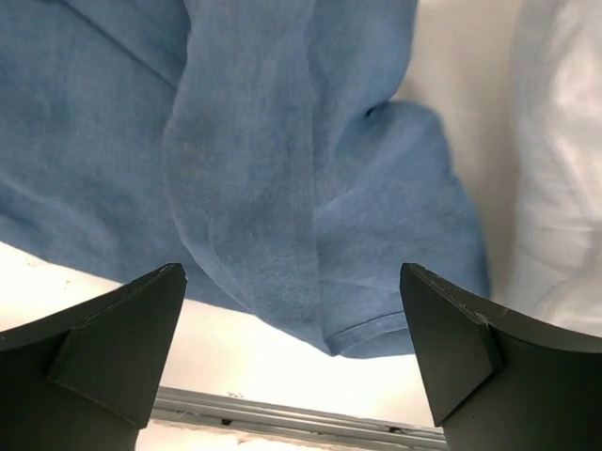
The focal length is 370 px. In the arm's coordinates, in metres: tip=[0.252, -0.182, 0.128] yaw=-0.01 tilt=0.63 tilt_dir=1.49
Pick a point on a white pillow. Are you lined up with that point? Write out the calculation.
White pillow: at (546, 58)
Spot straight below the gripper: (286, 209)
Error right in the picture ≈ 0.178 m
Error up in the picture ≈ 0.102 m
Picture right, in the arm's axes = (cos(yaw), sin(yaw)) = (cos(-0.01), sin(-0.01)) = (1.000, -0.010)
Picture up, in the arm's axes = (-sin(yaw), cos(yaw)) = (0.010, 1.000)
Move = error right · picture right + error up · picture up = 0.178 · (1.000, -0.010) + 0.102 · (0.010, 1.000) = (0.179, 0.100) m
New position = tip + move = (0.252, -0.182) + (0.179, 0.100) = (0.431, -0.082) m
Length of the move = √(0.179² + 0.100²) = 0.205 m
Lined up (within 0.02 m)? 0.205 ≥ 0.02, so no
